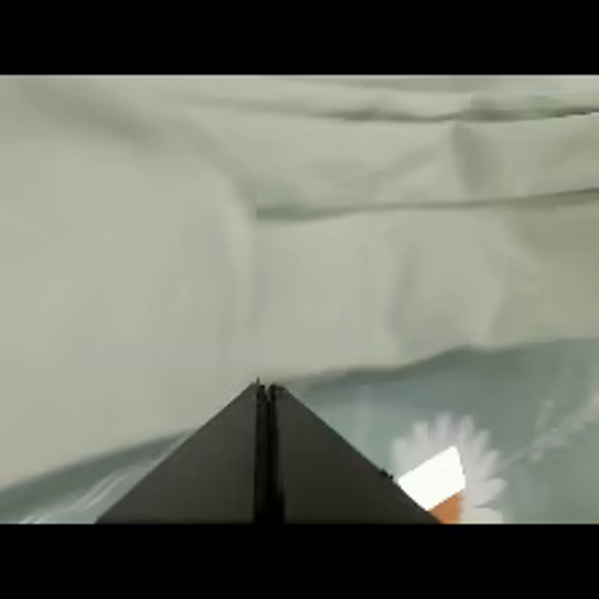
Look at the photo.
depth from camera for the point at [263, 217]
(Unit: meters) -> That's 0.332 m.
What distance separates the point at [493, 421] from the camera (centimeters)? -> Depth: 42.3 cm.
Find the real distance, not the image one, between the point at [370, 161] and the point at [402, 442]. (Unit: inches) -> Roughly 6.5 in.
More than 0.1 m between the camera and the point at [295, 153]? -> Yes
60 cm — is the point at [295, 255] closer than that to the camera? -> Yes
